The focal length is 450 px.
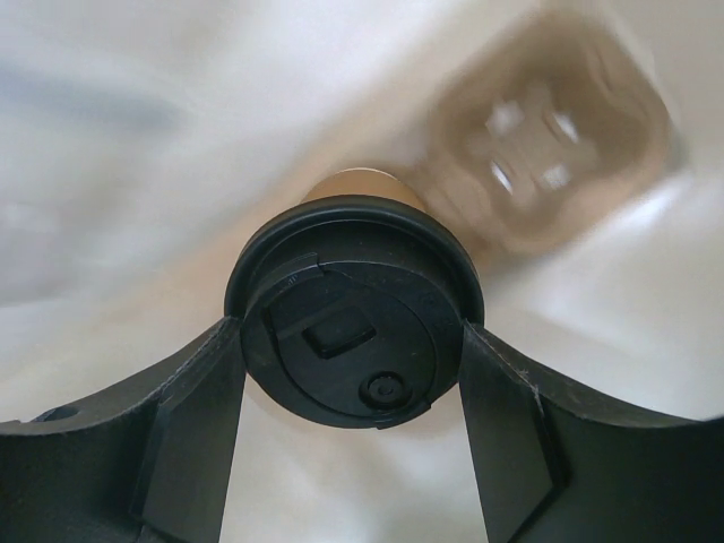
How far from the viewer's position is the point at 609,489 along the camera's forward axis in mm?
59

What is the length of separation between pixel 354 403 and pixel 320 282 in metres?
0.05

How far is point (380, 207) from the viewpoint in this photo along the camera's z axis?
0.13 meters

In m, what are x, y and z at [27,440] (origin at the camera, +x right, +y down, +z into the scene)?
(-0.035, 0.017, 0.046)

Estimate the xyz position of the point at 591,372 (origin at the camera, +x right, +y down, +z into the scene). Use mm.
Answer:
(144, 62, 278)

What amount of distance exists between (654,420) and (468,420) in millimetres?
65

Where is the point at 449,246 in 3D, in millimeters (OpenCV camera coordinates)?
(27, -9, 137)

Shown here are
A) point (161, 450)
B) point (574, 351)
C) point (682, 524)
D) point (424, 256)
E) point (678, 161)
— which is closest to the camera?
point (682, 524)

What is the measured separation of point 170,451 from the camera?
0.08 meters

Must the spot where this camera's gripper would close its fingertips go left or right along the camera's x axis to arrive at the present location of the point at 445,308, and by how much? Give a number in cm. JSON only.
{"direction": "right", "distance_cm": 2.8}

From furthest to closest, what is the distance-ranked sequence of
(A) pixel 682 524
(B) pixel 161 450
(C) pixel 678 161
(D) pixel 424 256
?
(C) pixel 678 161
(D) pixel 424 256
(B) pixel 161 450
(A) pixel 682 524

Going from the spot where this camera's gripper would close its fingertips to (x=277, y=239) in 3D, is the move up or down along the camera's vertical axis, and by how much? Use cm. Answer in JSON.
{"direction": "up", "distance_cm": 2.9}

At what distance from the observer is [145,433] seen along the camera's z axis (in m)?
0.07

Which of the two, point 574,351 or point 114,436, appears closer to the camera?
point 114,436

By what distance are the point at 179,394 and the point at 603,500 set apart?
7.3cm

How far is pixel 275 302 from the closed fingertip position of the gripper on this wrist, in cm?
2.9

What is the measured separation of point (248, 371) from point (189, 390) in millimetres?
58

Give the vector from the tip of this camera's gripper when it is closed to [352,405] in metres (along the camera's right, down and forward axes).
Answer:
(0.000, 0.027, 0.004)

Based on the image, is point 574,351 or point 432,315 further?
point 574,351

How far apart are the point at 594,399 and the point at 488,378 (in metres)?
0.03

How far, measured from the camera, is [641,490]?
5.5cm

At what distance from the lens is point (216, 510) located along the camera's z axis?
108 millimetres

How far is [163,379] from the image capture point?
90mm

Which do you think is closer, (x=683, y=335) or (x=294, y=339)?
(x=294, y=339)

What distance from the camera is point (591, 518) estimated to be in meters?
0.07

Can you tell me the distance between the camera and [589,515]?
65 mm
